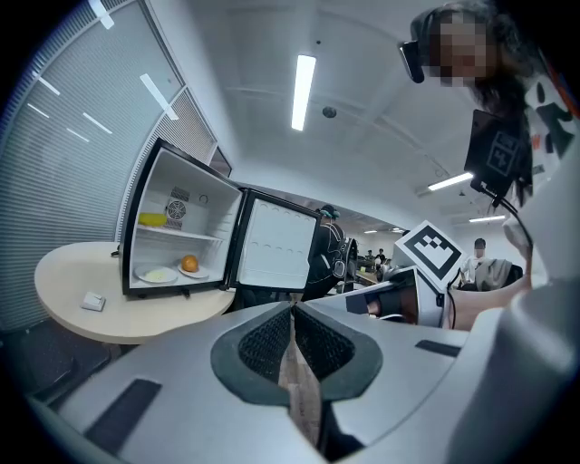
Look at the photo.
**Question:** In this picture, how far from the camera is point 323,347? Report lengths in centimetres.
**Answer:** Approximately 7.0 cm

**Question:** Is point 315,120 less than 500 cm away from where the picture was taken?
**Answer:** Yes

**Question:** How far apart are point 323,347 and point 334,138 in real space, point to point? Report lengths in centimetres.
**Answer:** Approximately 374.5 cm

